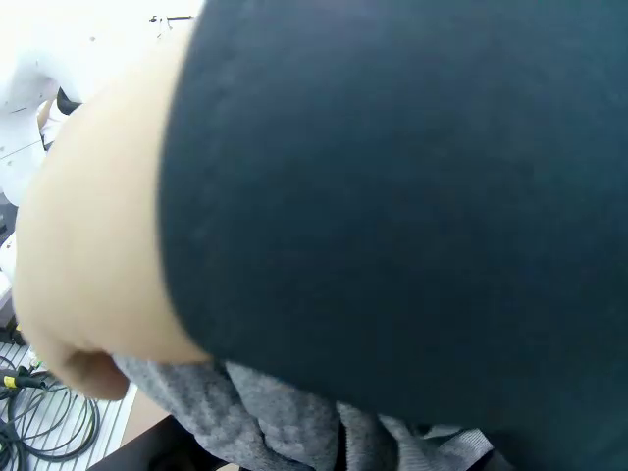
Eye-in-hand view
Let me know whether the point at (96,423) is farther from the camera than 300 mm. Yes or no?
yes
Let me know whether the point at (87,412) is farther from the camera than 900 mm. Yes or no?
no
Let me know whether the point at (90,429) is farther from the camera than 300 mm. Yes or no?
yes
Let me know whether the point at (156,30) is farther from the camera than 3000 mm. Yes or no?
no
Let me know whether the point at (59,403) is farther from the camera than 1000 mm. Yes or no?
no
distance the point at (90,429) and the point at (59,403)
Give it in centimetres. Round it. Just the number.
11
